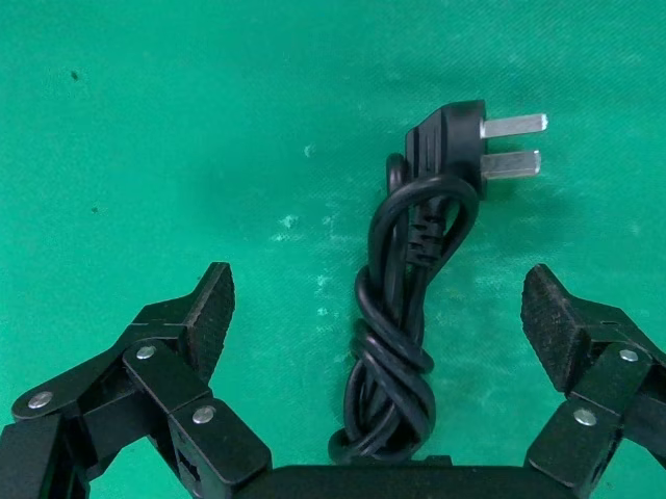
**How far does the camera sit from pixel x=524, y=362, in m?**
0.220

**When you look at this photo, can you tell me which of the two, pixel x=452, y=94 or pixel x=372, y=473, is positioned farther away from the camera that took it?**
pixel x=452, y=94

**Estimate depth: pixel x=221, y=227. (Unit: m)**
0.226

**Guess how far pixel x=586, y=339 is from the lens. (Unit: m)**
0.113

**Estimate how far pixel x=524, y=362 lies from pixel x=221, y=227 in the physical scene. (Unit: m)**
0.165

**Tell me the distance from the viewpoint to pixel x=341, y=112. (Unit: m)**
0.210

